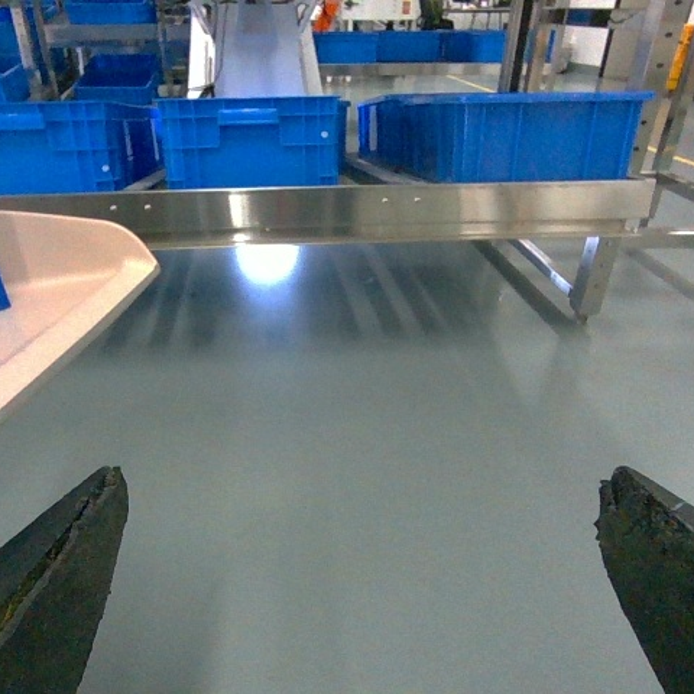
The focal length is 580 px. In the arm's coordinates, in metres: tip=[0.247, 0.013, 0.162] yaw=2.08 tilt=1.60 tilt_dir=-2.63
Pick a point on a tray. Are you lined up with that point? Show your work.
Tray: pixel (87, 268)
Spot straight below the gripper: (345, 672)
Offset right in the picture ≈ -0.148 m
Offset up in the picture ≈ 0.259 m
Picture right, in the arm's axes = (cos(yaw), sin(yaw)) = (cos(2.08), sin(2.08)) = (-0.487, 0.873)
Picture up, in the arm's axes = (-sin(yaw), cos(yaw)) = (-0.873, -0.487)
Move = offset right · picture right + offset up · picture up = -0.148 · (-0.487, 0.873) + 0.259 · (-0.873, -0.487) = (-0.154, -0.255) m
Goal = tip + move = (0.247, 0.013) + (-0.154, -0.255) = (0.093, -0.242) m
Length of the move = √((-0.154)² + (-0.255)²) = 0.298 m
Lined up (within 0.02 m)? 0.298 ≥ 0.02, so no
